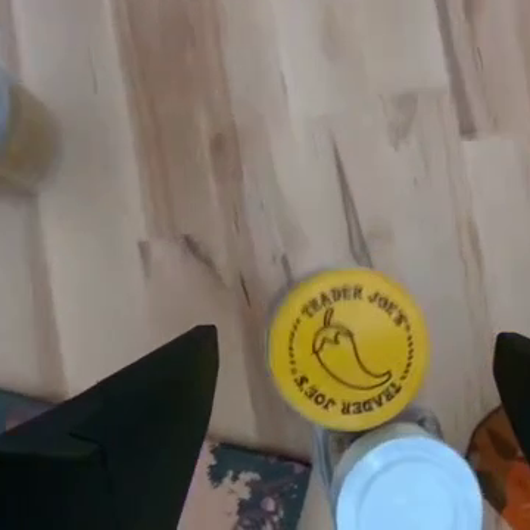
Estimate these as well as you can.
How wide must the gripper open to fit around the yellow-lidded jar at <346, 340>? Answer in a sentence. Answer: The width across the yellow-lidded jar at <346, 340> works out to 47mm.
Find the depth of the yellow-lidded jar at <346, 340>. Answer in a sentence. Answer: Measured from the camera, the yellow-lidded jar at <346, 340> is 139mm away.
